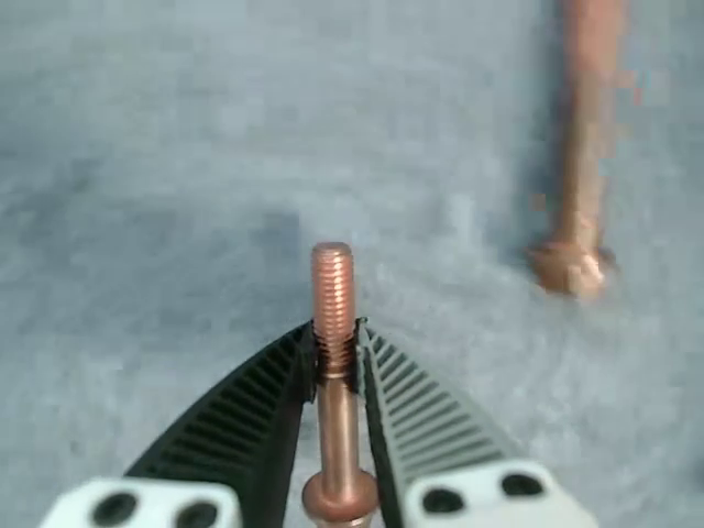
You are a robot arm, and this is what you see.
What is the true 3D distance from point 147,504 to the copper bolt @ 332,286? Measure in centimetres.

5.7 centimetres.

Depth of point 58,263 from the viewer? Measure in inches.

5.2 inches.

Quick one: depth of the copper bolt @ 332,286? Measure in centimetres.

11.4 centimetres.

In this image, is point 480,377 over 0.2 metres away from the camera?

No.

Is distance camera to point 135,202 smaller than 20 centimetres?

Yes.

